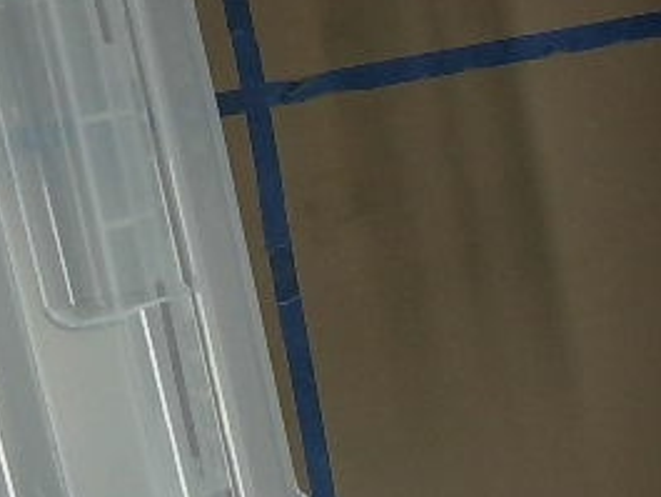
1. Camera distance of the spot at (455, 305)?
48.1 cm
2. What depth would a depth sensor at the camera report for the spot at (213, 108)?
29.3 cm
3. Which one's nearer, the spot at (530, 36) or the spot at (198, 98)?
The spot at (198, 98)
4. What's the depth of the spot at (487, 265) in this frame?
48.0 cm
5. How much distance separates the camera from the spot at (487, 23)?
46.5 cm
